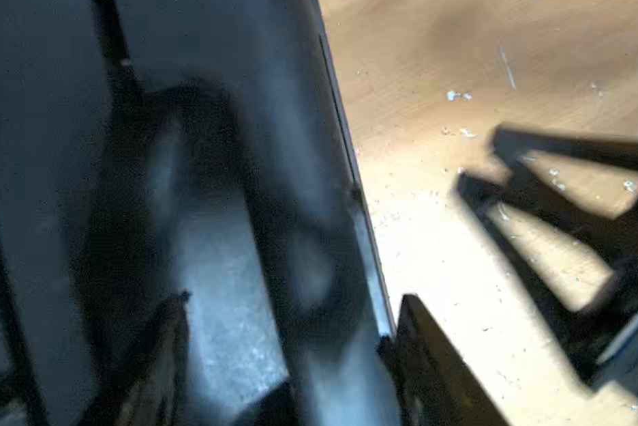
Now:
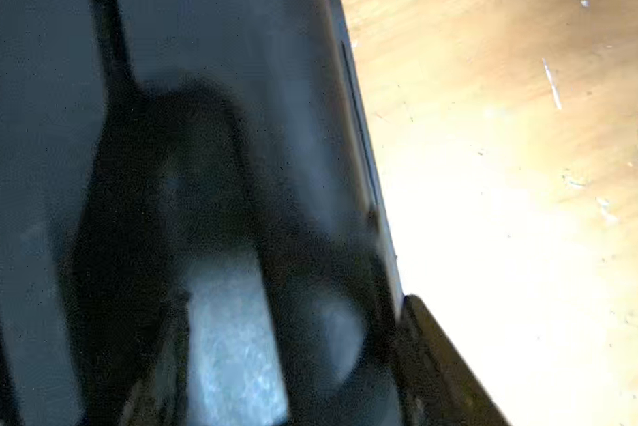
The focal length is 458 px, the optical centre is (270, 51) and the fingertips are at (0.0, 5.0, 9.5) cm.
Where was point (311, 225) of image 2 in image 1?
[304, 203]
